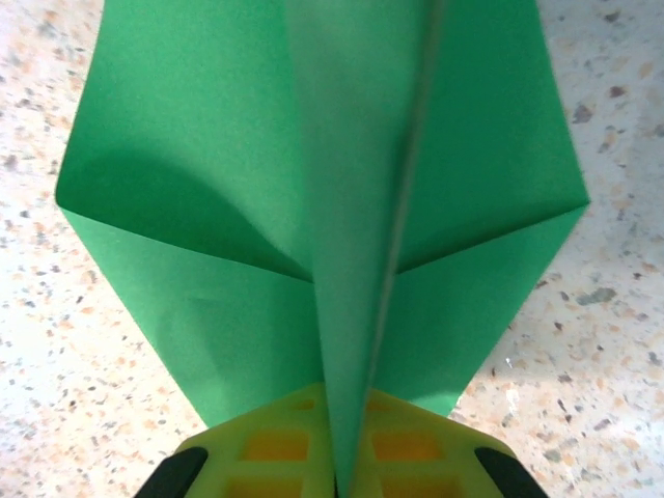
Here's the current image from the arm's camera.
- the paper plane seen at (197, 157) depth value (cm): 7.3
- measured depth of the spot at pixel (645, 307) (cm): 8.6
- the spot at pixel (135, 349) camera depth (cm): 11.3
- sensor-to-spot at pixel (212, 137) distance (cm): 7.2
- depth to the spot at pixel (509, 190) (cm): 7.7
